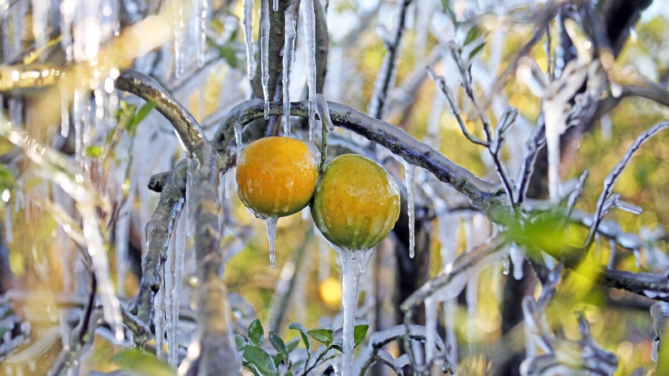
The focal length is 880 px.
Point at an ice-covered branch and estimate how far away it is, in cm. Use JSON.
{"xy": [204, 225], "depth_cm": 54.4}
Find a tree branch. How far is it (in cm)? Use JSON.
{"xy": [383, 138], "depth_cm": 71.5}
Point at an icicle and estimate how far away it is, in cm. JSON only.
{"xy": [169, 295], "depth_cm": 69.1}
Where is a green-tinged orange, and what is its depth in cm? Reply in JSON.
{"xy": [355, 203], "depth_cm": 71.6}
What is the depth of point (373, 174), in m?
0.73
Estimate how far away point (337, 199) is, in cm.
71.4
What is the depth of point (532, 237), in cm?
63.3
